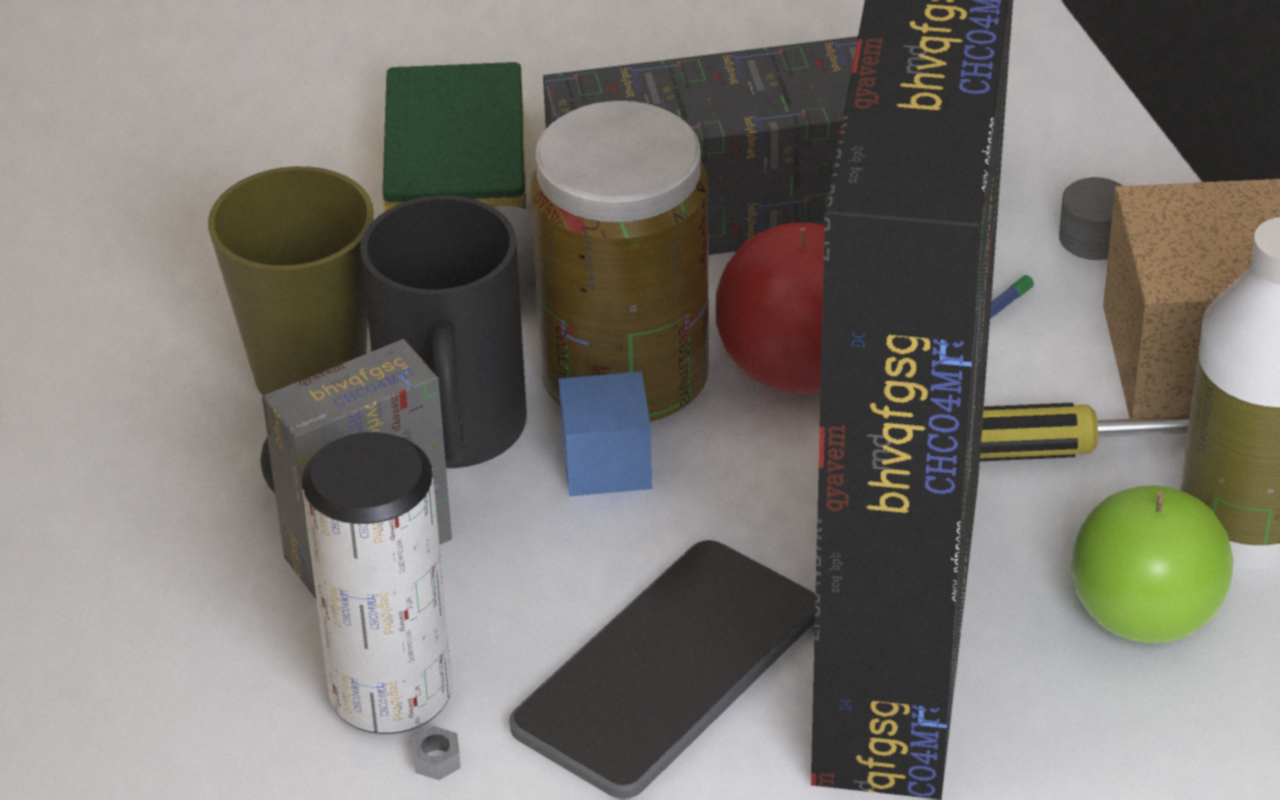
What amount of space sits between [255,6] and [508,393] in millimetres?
397

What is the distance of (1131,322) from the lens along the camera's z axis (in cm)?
144.3

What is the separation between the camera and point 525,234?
1.503 meters

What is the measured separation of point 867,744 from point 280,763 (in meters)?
0.250

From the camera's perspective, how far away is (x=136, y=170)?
1618 millimetres

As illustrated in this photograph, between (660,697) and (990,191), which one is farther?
(660,697)

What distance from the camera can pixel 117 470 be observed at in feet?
4.751

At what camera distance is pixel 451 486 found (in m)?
1.435

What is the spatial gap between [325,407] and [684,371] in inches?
7.78

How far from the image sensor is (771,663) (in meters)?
1.345

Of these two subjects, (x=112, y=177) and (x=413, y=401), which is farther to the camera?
(x=112, y=177)

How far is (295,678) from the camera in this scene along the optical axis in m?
1.347

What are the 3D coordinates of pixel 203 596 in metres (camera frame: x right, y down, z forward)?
(-0.196, 0.088, 1.386)

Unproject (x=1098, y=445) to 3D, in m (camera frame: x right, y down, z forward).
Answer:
(0.215, 0.021, 1.447)

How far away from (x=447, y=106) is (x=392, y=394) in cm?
30.1

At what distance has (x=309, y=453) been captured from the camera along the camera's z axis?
132.6 centimetres

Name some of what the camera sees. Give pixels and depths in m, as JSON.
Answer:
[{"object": "screwdriver", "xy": [1059, 430], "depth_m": 1.425}, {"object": "mug", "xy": [456, 319], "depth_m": 1.384}]
